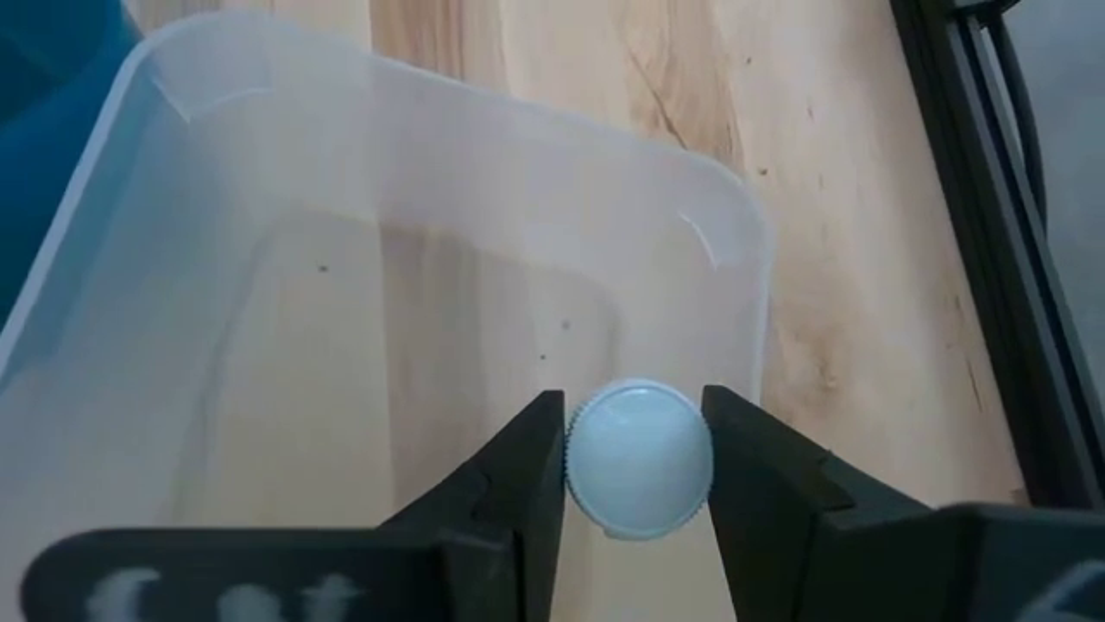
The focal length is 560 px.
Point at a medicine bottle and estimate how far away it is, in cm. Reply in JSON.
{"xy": [637, 458], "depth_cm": 8.9}
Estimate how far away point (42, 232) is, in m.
0.11
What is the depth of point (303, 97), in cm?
17.1
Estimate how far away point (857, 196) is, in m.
0.23
